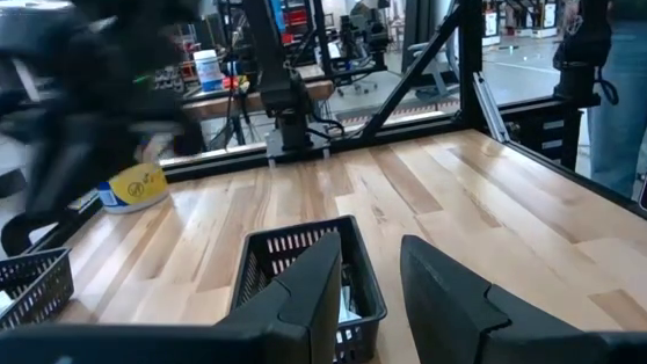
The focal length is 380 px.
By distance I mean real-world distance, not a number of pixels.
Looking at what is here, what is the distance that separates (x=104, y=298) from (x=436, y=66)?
67.8cm

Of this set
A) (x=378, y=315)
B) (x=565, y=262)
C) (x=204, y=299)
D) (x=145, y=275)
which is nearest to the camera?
(x=378, y=315)

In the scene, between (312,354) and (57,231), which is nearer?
(312,354)

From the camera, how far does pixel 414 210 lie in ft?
1.570

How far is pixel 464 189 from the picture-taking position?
0.509m

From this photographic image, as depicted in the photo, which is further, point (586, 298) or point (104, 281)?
point (104, 281)

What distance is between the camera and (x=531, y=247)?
1.183ft

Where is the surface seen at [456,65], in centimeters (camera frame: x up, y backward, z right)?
(23.4, -74.3, 26.7)

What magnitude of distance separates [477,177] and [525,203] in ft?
0.327

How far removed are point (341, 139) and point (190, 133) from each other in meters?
0.459

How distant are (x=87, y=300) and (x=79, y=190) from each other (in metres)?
0.194

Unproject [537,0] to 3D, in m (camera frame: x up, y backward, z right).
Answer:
(1.559, -3.137, 1.837)

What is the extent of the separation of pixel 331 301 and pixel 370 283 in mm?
221

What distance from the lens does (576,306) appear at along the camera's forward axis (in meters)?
0.281

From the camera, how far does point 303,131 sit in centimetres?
73.2

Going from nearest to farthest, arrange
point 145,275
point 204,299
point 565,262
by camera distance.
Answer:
1. point 565,262
2. point 204,299
3. point 145,275

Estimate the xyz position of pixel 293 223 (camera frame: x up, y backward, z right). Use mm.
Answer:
(-56, -509, -39)

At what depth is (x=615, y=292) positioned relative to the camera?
0.936 ft

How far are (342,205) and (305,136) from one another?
0.810 feet

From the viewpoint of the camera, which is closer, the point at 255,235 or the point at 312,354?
the point at 312,354

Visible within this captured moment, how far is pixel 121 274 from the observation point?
463mm

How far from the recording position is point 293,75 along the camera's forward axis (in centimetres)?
68.2

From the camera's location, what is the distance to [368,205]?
1.698 feet
